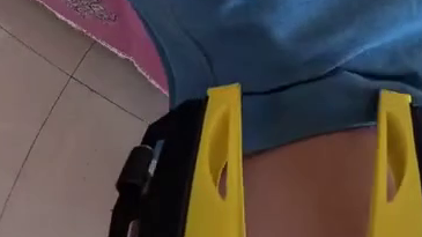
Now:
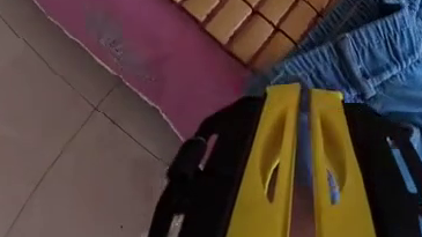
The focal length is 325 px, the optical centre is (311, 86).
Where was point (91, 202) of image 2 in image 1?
[79, 184]
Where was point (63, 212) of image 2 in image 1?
[50, 199]
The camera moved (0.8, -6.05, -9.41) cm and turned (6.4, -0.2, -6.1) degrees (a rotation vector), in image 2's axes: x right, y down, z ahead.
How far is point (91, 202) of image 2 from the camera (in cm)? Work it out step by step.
Match in image 1: (79, 184)
Lens distortion: too large to triangulate
Estimated depth ≈ 65.8 cm
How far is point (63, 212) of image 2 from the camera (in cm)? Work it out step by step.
Match in image 1: (50, 199)
Lens distortion: too large to triangulate
Estimated depth ≈ 61.5 cm
